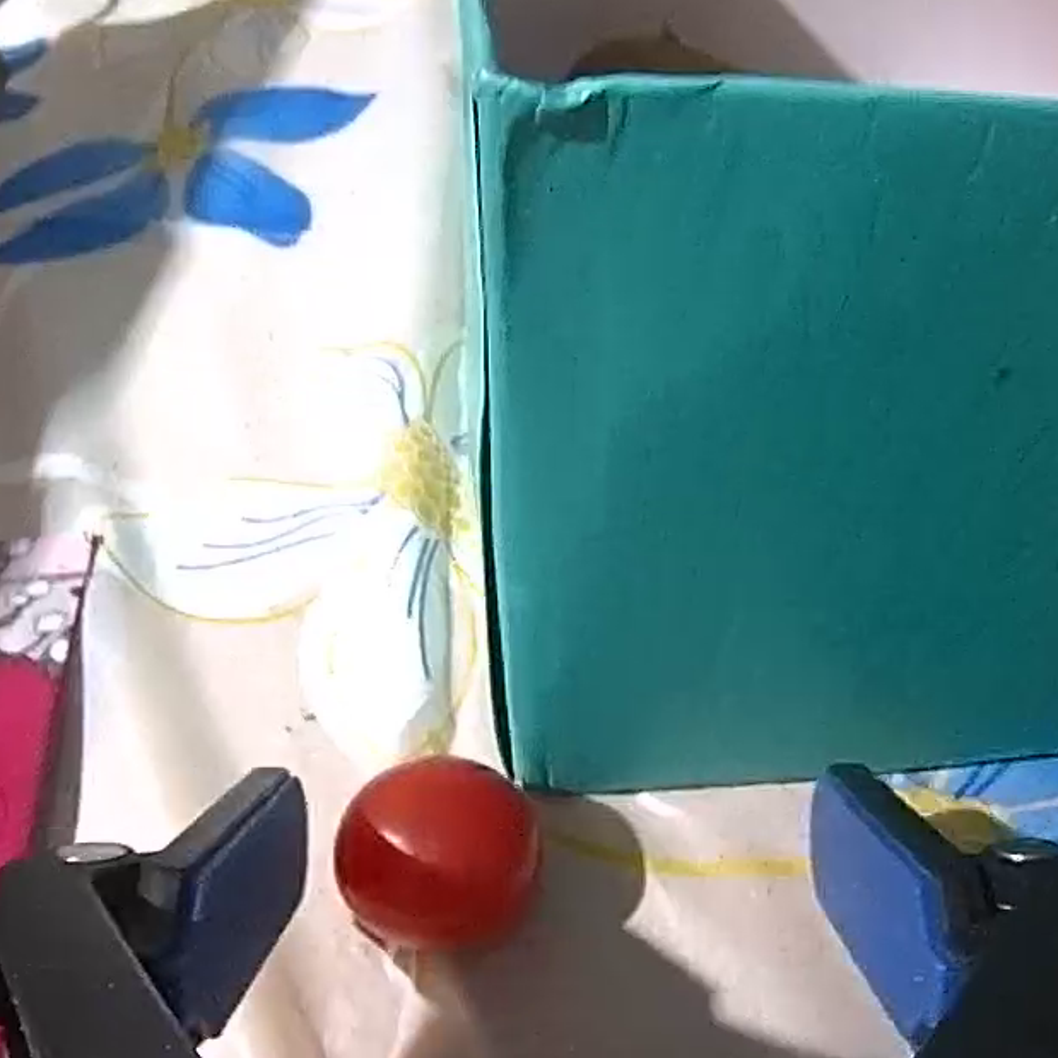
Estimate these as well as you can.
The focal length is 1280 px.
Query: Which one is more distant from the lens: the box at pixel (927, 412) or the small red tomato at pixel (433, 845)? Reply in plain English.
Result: Depth comparison of the box at pixel (927, 412) and the small red tomato at pixel (433, 845): the farther is the small red tomato.
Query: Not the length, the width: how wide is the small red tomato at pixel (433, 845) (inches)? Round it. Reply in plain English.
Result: The true width of the small red tomato at pixel (433, 845) is 1 in.
